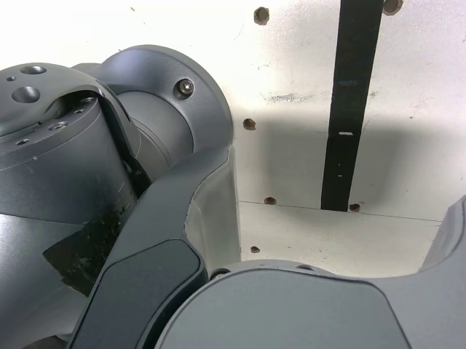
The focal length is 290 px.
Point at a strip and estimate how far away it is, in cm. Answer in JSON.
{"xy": [349, 110], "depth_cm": 17.2}
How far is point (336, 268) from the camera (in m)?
0.263
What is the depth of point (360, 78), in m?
0.159
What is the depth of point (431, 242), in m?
0.217
